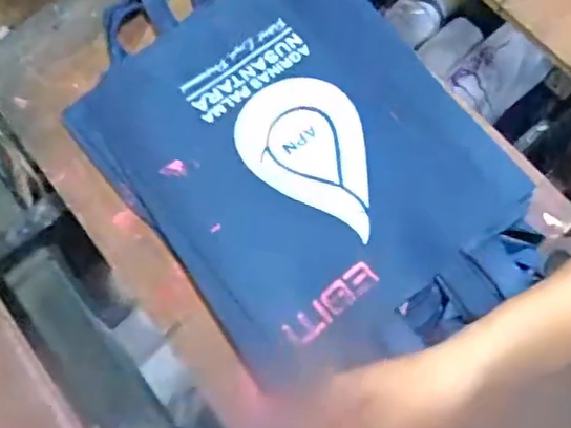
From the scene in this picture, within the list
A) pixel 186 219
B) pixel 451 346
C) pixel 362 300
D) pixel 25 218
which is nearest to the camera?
pixel 451 346

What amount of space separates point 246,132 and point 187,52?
0.122 m

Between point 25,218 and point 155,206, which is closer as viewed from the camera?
point 155,206

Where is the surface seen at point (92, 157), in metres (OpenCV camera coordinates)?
(-0.200, -0.062, 0.726)

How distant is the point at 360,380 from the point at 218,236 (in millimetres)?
333

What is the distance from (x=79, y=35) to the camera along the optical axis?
2.608 feet

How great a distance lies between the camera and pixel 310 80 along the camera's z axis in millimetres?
692

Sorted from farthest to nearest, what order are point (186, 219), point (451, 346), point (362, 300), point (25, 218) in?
point (25, 218) → point (186, 219) → point (362, 300) → point (451, 346)

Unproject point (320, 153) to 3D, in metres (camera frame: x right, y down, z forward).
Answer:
(0.039, -0.065, 0.679)

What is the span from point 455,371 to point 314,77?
412 mm

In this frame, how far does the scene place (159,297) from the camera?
0.688 meters

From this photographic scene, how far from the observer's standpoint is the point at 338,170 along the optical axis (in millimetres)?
673

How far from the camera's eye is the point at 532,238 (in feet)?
1.971

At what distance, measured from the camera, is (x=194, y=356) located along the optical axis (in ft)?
2.136

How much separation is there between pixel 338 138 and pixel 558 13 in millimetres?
292

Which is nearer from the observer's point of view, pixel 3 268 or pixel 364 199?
pixel 364 199

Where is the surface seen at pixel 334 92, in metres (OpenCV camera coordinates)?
(0.055, -0.134, 0.697)

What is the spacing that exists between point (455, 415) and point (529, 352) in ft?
0.204

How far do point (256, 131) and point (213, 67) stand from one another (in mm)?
99

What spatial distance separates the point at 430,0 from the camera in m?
1.484

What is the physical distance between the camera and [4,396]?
0.712 metres

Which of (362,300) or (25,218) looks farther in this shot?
(25,218)

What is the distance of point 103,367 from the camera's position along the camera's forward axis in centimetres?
76.7
